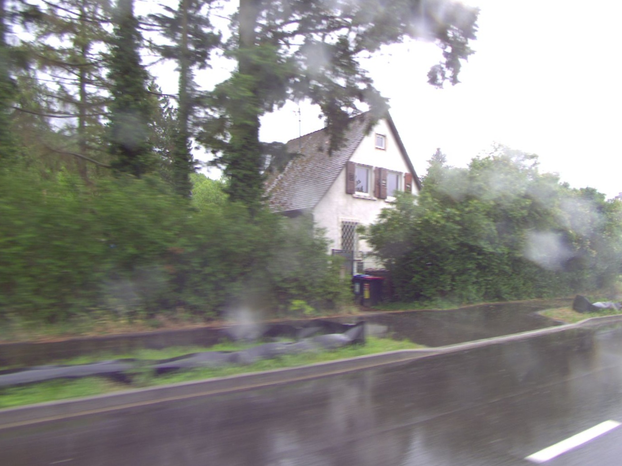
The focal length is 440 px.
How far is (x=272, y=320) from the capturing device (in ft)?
35.2

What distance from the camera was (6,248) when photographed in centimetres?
735

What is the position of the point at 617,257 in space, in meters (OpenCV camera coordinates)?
(13.92, 1.10, 20.25)

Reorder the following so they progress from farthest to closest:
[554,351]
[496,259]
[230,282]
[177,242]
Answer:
[554,351] → [496,259] → [230,282] → [177,242]

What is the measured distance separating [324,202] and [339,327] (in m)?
12.3

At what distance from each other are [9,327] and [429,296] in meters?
11.1

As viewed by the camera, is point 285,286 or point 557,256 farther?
point 557,256

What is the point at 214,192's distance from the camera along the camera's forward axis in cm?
7799

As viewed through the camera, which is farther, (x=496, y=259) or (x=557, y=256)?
(x=557, y=256)

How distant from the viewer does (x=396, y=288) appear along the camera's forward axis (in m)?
15.1

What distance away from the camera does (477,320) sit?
48.7 feet

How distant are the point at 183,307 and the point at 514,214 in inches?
421

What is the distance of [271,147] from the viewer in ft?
43.3

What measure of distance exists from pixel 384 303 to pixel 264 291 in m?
5.61

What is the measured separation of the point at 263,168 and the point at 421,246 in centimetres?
556

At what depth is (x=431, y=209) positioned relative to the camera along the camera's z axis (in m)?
13.4

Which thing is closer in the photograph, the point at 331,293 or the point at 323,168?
the point at 331,293

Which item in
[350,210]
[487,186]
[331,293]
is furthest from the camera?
[350,210]

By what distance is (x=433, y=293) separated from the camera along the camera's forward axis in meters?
14.1

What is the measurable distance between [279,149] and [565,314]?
9092mm

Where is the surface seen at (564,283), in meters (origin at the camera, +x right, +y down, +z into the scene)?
(10.41, 2.00, 18.24)

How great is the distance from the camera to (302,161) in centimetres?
2360

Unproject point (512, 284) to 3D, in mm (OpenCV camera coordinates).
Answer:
(7330, 1800, 16119)
